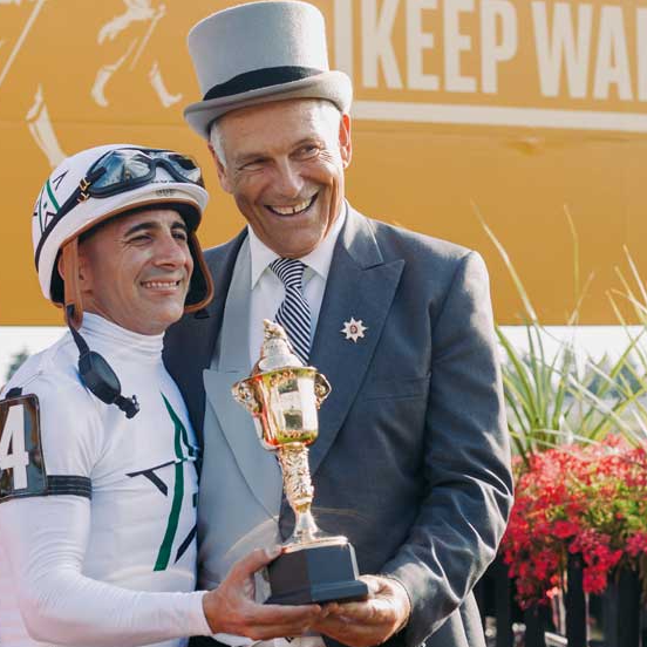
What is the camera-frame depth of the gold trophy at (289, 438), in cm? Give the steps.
Edges: (275, 322), (316, 605)
Real span parallel to the image plane ≈ 39.6 cm
Apparent span = √((316 - 275)² + (605 - 322)²) = 286 px
Focal length ≈ 1300 px
Distance from the camera = focal length × real span / apparent span = 1300 × 39.6 / 286 = 180.0 cm
